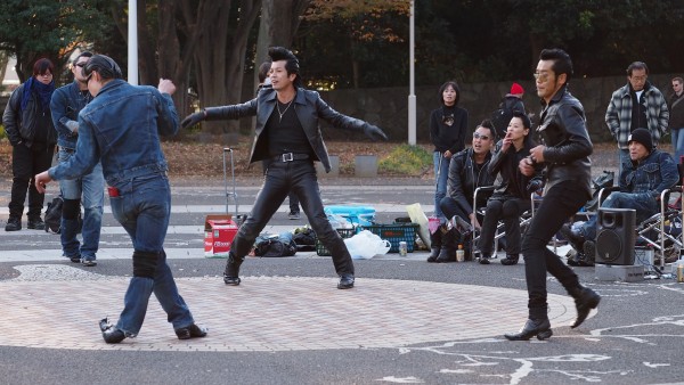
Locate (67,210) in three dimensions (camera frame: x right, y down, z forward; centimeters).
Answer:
(-256, 16, 1335)

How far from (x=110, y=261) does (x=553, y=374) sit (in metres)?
6.90

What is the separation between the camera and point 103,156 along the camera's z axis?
28.8ft

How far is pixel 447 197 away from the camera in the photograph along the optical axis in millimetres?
14500

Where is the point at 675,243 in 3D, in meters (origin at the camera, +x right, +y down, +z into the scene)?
(3.11, 0.47, 13.34)

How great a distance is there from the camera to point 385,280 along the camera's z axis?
12.2 metres

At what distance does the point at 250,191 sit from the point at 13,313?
560 inches

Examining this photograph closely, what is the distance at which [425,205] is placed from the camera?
21328 mm

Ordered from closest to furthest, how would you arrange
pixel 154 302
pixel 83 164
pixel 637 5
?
1. pixel 83 164
2. pixel 154 302
3. pixel 637 5

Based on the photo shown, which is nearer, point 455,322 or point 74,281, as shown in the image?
point 455,322

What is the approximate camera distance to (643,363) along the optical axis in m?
8.05

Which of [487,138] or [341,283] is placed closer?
[341,283]

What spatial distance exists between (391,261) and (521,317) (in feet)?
13.3

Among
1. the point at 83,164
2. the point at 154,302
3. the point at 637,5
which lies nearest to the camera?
the point at 83,164

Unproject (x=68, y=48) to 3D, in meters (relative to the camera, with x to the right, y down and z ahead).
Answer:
(-7.02, -3.71, 36.75)

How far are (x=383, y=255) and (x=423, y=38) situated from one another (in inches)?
1232

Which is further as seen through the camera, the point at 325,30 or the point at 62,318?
the point at 325,30

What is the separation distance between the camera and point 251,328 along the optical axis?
9.40 m

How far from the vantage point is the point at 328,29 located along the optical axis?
1805 inches

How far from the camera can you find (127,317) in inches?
344

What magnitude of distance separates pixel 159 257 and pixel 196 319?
115 cm

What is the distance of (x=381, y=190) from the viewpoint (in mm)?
24875

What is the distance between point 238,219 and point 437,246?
3.49 metres
